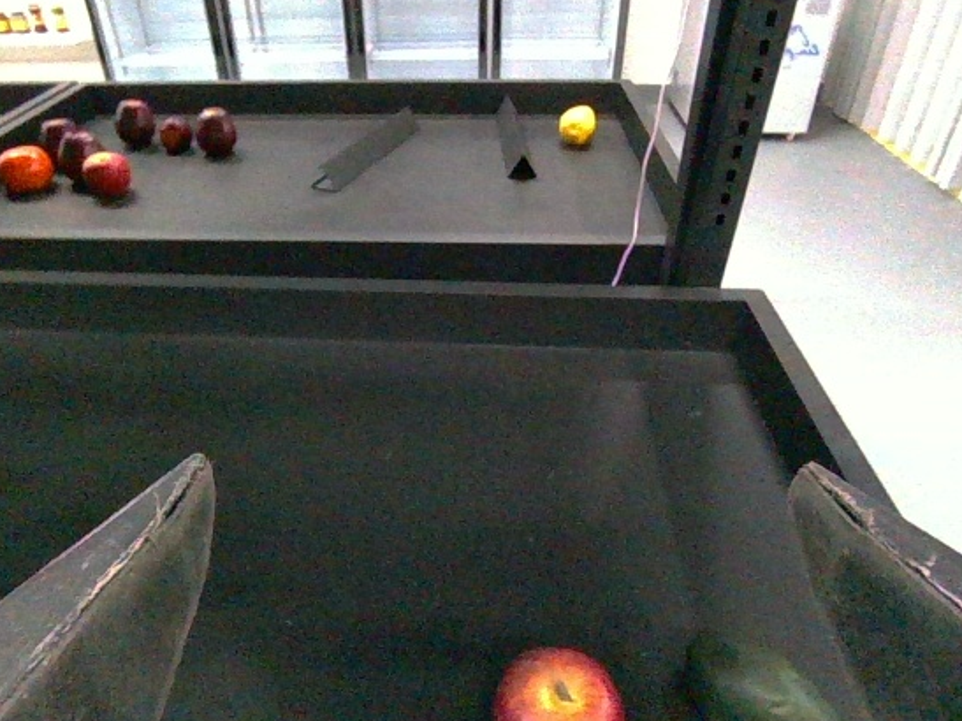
in the cam frame, jaws up or down toward the apple located at (x=558, y=697)
1. down
2. up
Answer:
1
Relative to my fingertips, how far to the side is the apple located at (x=558, y=697)?
1. right 5.9 centimeters
2. left 5.9 centimeters
Answer:
1
gripper pushed 7.1 centimeters where it points... still short of the apple located at (x=558, y=697)?
1. No
2. Yes
Answer:
2
